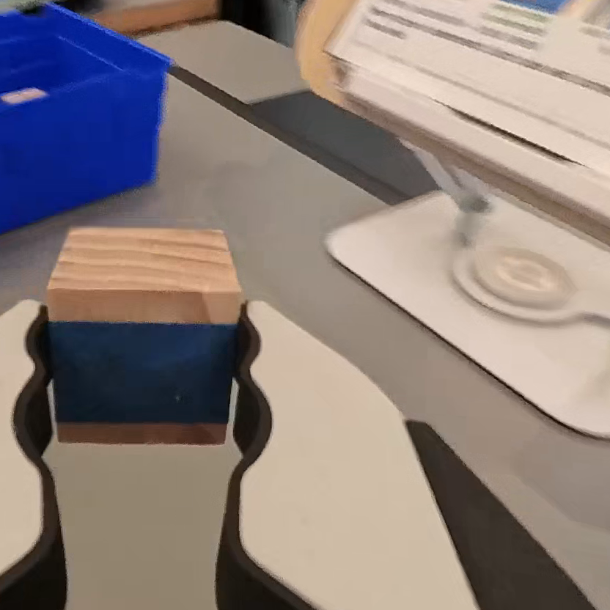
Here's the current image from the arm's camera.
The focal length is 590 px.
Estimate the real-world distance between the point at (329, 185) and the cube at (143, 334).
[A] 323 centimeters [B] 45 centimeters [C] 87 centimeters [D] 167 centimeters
[B] 45 centimeters
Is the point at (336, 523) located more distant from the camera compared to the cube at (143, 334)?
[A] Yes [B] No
[B] No
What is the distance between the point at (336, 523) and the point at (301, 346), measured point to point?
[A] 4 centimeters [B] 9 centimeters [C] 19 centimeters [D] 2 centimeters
[A] 4 centimeters
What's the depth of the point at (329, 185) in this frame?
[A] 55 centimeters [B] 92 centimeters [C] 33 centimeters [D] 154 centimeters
[A] 55 centimeters
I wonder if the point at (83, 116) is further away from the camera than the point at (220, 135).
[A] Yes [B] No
[B] No
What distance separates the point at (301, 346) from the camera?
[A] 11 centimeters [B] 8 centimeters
[A] 11 centimeters
